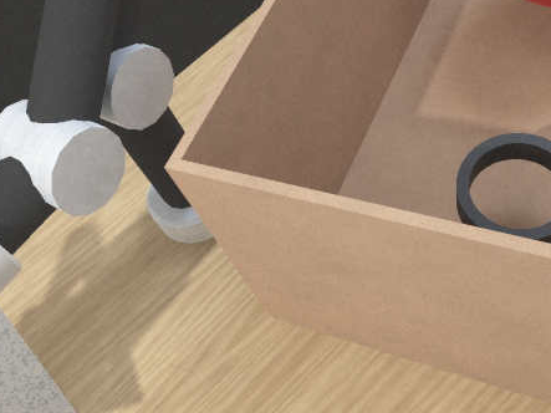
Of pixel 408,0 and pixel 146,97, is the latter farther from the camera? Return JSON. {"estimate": false}
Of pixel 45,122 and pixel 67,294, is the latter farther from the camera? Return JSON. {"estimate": true}
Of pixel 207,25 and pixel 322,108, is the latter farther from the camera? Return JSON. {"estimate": false}
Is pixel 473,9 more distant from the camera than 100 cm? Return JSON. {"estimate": false}
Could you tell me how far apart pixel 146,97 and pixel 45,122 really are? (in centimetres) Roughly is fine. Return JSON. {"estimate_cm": 9}
